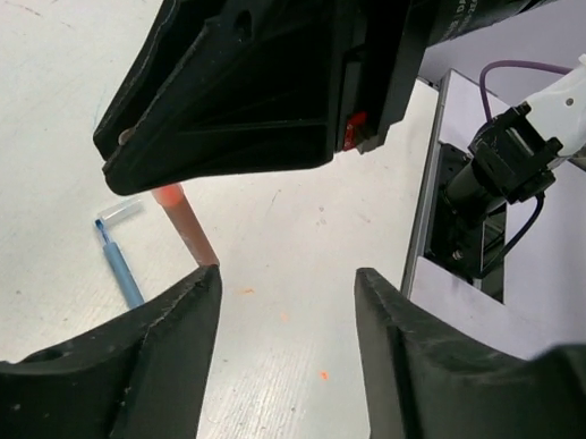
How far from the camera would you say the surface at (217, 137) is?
15.3 centimetres

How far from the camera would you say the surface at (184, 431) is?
11.3 centimetres

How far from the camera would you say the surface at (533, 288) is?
53.3 centimetres

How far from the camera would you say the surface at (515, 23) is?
64.8 centimetres

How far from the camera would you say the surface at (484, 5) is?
13.3 centimetres

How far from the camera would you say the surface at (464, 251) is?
50.7 centimetres

